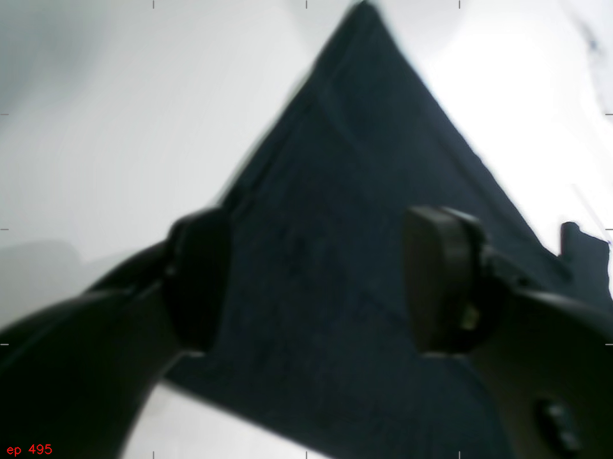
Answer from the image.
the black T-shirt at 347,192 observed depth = 26.6 cm
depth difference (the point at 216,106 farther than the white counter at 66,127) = 4.4 cm
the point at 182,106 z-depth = 21.7 cm
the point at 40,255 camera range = 16.7 cm
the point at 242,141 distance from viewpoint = 23.2 cm
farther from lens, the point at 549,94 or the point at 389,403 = the point at 549,94
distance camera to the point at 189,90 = 22.2 cm
